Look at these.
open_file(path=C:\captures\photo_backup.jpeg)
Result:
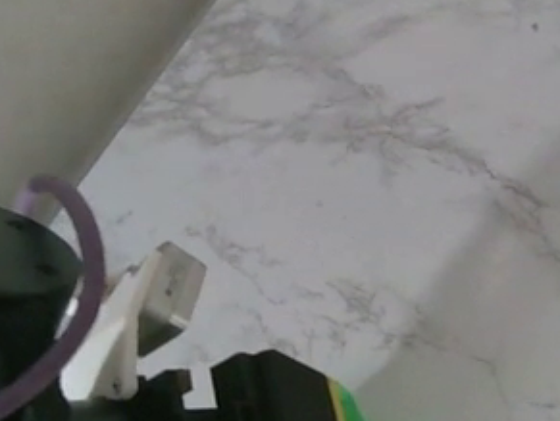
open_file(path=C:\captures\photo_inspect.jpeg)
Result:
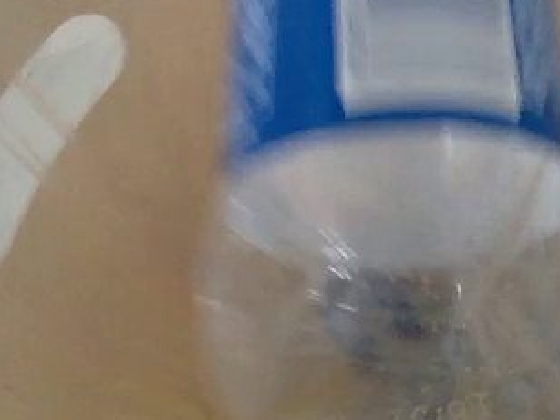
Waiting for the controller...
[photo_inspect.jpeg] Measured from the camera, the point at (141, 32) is 24.2 cm away.
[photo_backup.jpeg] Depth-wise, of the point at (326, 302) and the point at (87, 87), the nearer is the point at (326, 302).
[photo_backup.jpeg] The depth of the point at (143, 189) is 64.1 cm.
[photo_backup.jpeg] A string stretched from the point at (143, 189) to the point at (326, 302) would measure 21.8 cm.
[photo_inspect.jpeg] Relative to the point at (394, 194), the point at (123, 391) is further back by 16.0 cm.
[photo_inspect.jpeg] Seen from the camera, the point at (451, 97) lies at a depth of 11.0 cm.
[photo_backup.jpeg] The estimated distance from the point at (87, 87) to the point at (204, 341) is 34.0 cm.
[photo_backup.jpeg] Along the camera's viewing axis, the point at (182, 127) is 66.3 cm out.
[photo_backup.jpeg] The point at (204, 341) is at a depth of 52.2 cm.
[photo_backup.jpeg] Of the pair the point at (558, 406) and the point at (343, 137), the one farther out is the point at (343, 137).
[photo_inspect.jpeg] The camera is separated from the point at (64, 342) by 24.5 cm.
